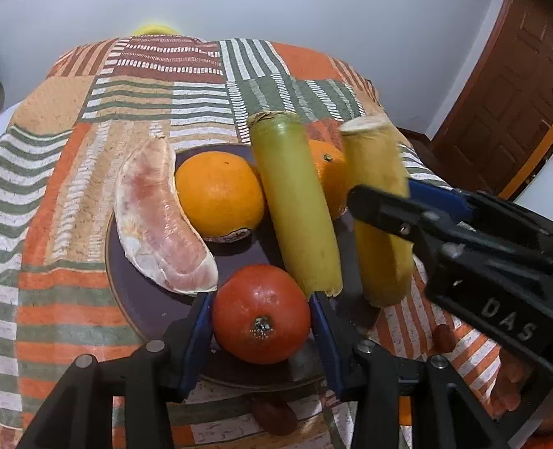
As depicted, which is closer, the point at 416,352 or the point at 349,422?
the point at 349,422

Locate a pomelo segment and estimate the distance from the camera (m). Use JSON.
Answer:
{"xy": [162, 220], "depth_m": 0.128}

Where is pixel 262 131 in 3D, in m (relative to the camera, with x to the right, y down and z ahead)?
(-0.007, -0.051, 0.132)

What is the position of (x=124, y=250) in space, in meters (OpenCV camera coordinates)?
(-0.084, 0.014, 0.122)

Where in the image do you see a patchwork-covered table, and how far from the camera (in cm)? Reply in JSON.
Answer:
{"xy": [58, 199], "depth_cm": 14.3}

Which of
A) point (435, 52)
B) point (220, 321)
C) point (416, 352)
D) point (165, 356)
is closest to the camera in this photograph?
point (165, 356)

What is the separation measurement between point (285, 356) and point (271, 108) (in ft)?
0.953

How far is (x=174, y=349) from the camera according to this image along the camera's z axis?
0.072 meters

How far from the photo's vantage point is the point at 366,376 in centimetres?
6.3

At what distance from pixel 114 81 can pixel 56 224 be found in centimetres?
23.9

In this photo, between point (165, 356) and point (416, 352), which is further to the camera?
point (416, 352)

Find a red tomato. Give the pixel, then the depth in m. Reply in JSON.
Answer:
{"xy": [261, 314], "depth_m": 0.095}

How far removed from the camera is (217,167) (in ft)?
0.471

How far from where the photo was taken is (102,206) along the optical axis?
161 mm

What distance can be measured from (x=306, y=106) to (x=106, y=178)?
0.271 meters

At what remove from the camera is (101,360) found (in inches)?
3.90

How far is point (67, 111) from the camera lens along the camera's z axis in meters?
0.208

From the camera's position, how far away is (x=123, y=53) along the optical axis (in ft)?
0.907

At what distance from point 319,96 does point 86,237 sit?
348mm

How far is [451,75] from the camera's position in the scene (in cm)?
135.6
